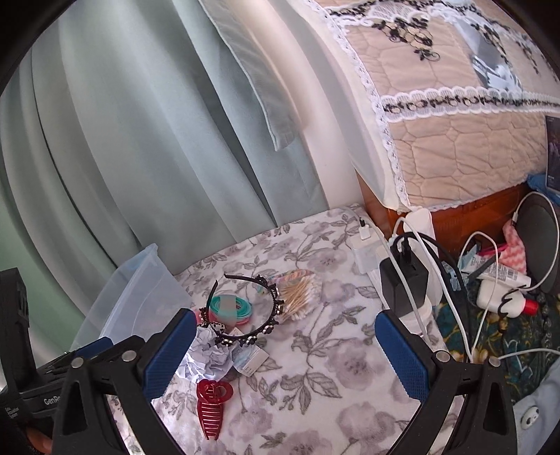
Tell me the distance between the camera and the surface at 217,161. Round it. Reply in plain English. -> Its depth is about 40 centimetres.
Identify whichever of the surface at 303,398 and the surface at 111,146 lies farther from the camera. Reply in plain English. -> I think the surface at 111,146.
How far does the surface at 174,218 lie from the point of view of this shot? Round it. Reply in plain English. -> 49 centimetres, roughly.
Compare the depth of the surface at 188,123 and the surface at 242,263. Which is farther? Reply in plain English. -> Probably the surface at 242,263.
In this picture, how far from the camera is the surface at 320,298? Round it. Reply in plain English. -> Depth: 33 centimetres.
